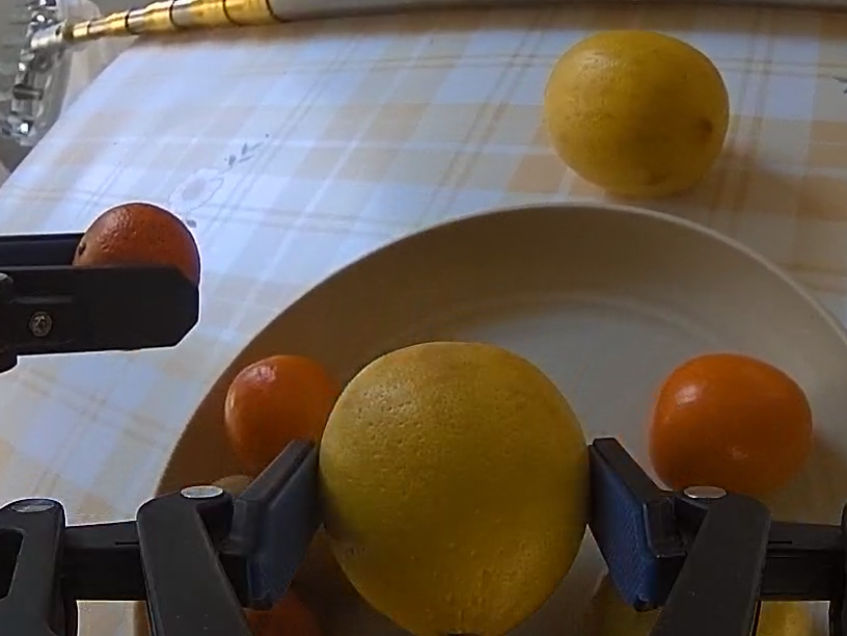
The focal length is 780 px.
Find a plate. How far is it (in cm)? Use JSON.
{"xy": [573, 297], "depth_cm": 23.1}
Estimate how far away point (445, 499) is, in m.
0.12
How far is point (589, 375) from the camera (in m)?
0.22
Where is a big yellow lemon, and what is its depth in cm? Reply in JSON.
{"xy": [454, 484], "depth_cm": 11.7}
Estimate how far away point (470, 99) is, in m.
0.33
